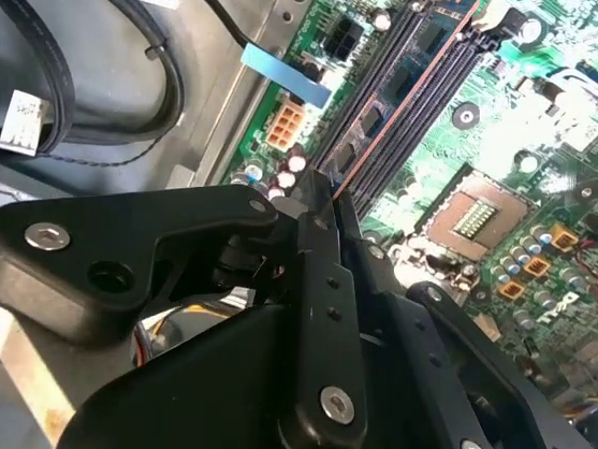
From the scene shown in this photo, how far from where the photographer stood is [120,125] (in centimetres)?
20.1

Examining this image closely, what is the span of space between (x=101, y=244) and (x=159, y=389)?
0.028m

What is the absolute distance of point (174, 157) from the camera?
20.8 centimetres

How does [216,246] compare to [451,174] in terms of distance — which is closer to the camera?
[216,246]

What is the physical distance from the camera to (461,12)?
0.138 metres

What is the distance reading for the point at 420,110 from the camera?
0.570ft

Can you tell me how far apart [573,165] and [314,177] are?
12.9 cm

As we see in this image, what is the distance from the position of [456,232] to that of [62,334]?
18.6cm

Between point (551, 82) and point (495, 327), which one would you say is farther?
point (495, 327)

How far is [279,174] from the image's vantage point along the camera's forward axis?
0.184 metres

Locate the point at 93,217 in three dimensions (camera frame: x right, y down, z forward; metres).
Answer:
(-0.038, -0.001, 0.079)

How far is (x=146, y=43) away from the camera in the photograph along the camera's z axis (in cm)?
18.2

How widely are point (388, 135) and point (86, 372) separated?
14.9cm

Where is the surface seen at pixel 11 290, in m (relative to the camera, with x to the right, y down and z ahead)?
(-0.044, 0.010, 0.065)

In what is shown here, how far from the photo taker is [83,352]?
0.219 ft

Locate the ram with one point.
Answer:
[416, 83]

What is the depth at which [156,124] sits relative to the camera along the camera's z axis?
0.193 meters

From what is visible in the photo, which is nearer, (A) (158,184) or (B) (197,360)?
(B) (197,360)
